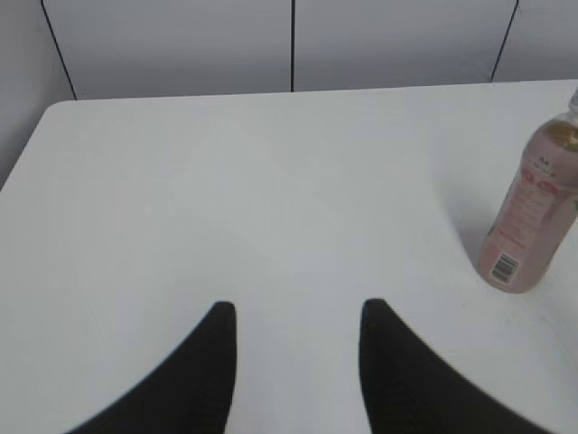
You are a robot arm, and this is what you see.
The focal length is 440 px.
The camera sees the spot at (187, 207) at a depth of 54.0 cm.
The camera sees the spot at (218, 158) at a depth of 61.0 cm.
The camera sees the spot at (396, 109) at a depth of 70.0 cm.
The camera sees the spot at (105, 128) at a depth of 66.3 cm.
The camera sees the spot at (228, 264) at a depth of 47.7 cm.
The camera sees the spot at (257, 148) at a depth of 62.7 cm.
